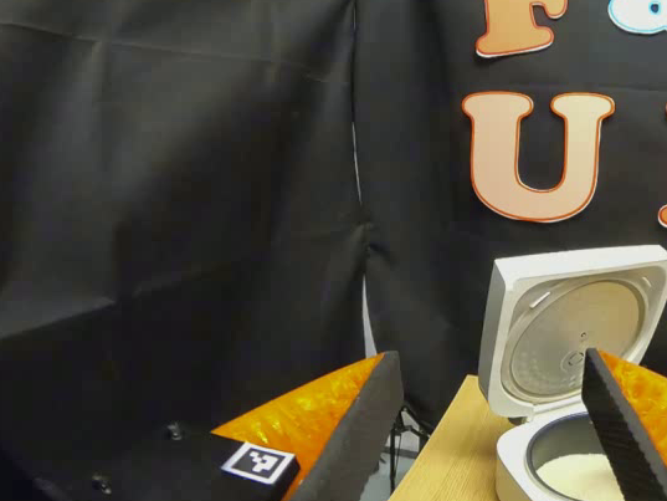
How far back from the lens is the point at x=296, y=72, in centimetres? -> It's roughly 77.6 cm from the lens.
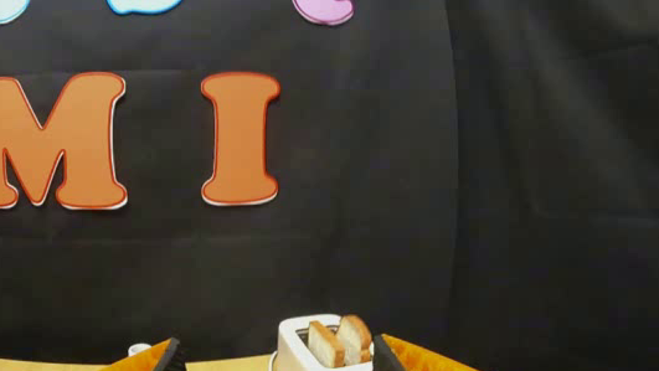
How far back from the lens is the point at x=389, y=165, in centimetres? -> It's roughly 91.9 cm from the lens.
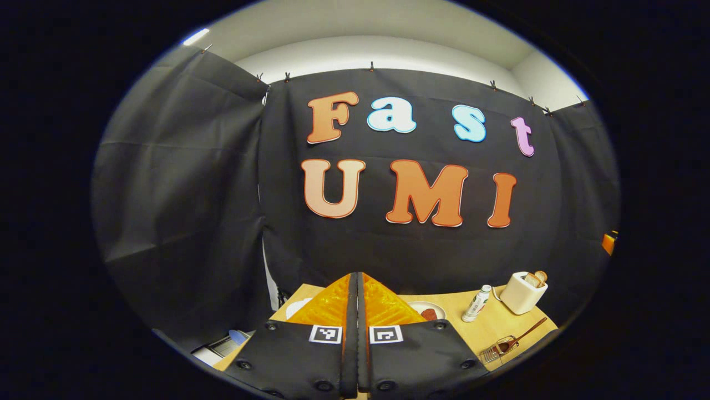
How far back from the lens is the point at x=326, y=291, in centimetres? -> It's roughly 11.3 cm from the lens.
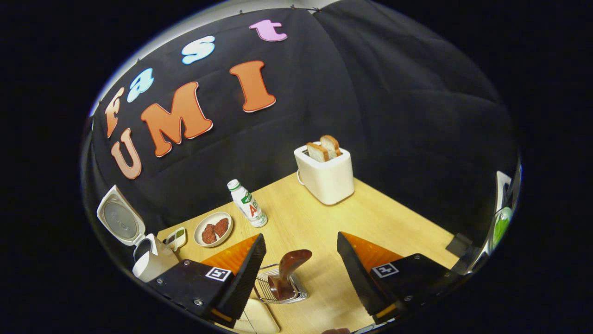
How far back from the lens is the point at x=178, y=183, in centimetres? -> It's roughly 59.3 cm from the lens.
